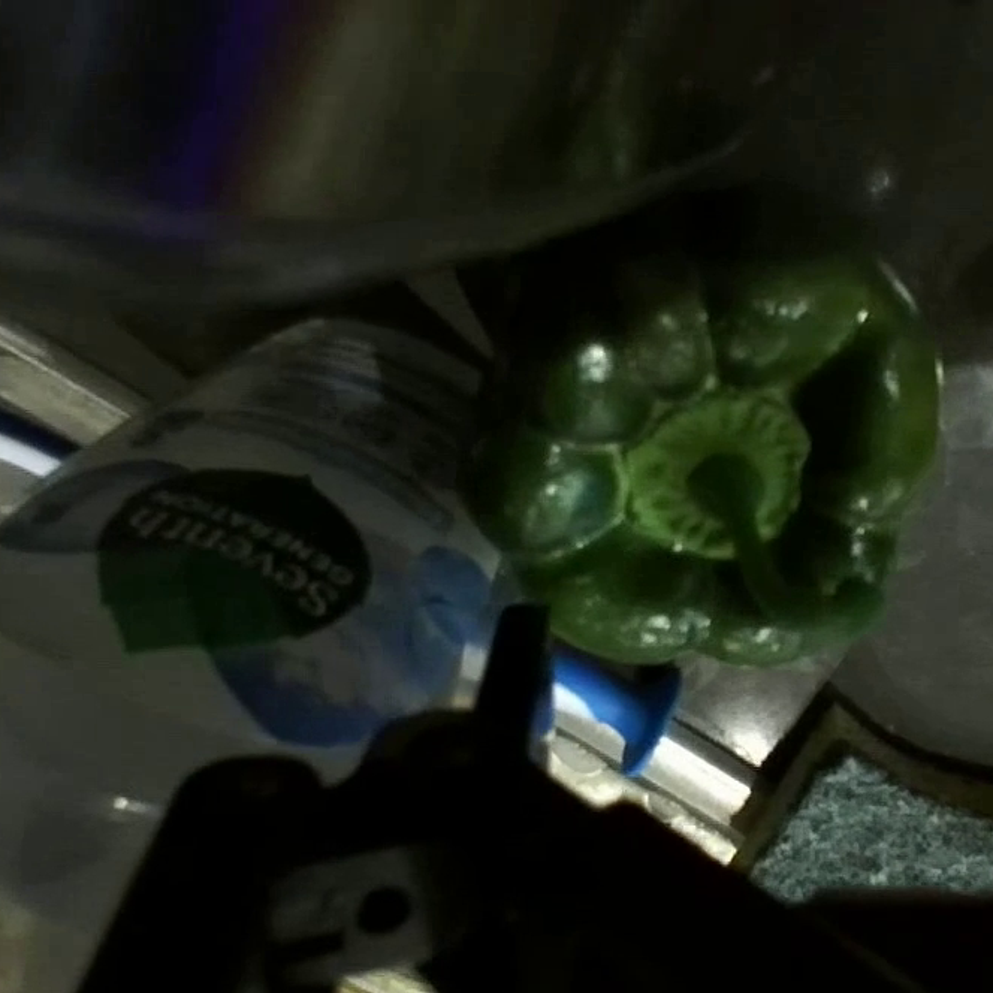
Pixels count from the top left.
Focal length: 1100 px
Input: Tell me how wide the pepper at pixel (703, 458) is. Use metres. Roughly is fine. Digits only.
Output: 0.07
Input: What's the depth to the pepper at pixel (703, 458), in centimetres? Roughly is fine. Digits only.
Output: 17
